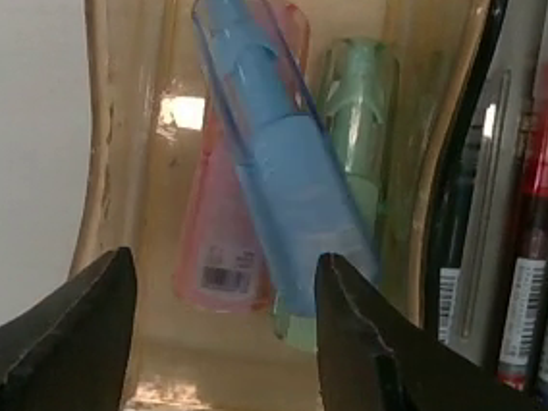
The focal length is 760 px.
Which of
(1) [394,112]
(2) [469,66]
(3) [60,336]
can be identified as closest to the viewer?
(3) [60,336]

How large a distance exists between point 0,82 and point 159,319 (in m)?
0.08

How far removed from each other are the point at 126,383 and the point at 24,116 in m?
0.08

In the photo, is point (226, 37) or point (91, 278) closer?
point (91, 278)

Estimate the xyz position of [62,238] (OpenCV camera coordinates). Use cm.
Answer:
(-6.1, 0.9, 21.7)

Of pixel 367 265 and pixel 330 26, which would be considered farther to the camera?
pixel 330 26

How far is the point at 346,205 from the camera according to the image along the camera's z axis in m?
0.18

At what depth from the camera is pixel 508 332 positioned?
213mm

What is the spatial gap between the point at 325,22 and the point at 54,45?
0.250ft

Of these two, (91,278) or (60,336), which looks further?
(91,278)

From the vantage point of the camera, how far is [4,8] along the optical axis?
209mm

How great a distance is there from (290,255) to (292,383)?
5.7 cm

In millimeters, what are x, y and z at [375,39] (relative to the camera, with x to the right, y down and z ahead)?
(28, -46, 210)

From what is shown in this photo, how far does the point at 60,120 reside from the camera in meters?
0.21

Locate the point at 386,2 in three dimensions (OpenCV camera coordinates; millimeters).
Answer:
(31, -56, 209)

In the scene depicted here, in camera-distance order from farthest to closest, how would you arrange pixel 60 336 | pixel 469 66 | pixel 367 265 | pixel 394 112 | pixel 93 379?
pixel 394 112 > pixel 367 265 > pixel 469 66 > pixel 93 379 > pixel 60 336

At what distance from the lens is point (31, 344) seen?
0.10 m

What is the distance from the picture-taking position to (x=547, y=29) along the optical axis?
206mm

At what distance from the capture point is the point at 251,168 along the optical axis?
18.4cm

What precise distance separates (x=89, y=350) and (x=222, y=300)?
3.45 inches

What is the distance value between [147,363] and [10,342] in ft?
0.42

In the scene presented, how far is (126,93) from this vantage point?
190 millimetres

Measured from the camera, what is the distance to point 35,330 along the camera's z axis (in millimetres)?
100
